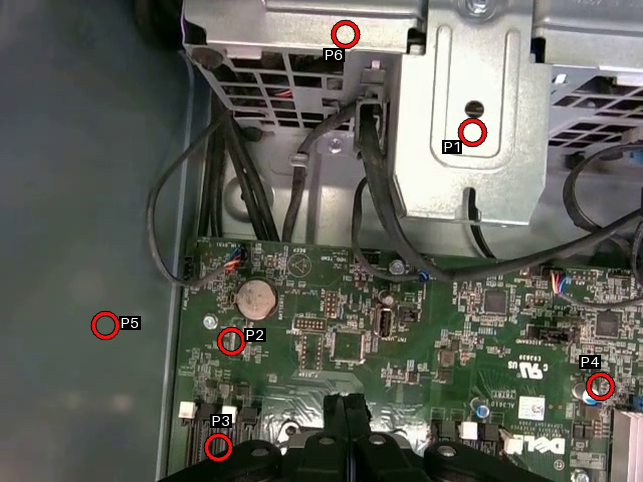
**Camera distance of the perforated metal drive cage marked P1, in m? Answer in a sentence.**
The distance from the camera to the perforated metal drive cage marked P1 is 0.125 m.

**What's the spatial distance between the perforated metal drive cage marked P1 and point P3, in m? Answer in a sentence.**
A straight line from the perforated metal drive cage marked P1 to point P3 would be 0.187 m long.

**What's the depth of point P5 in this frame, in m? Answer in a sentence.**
In camera coordinates, point P5 has a depth of 0.142 m.

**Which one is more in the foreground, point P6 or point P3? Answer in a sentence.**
Of point P6 and point P3, the lower depth value goes to point P6.

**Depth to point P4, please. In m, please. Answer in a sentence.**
In camera coordinates, point P4 has a depth of 0.202 m.

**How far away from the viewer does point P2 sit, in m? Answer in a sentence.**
Looking through the camera, point P2 is about 0.207 m away.

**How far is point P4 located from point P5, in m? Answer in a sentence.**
Measured point to point, point P4 and point P5 are 0.233 m apart.

